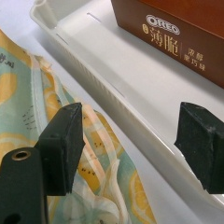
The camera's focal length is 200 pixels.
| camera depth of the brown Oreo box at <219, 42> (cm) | 15.1 |
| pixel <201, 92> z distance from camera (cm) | 18.9 |
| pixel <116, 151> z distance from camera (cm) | 15.7 |
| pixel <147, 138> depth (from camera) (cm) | 17.4 |
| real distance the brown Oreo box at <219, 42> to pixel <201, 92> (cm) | 5.1 |
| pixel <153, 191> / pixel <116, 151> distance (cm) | 4.3 |
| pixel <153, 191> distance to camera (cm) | 15.8 |
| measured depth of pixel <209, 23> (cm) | 15.6 |
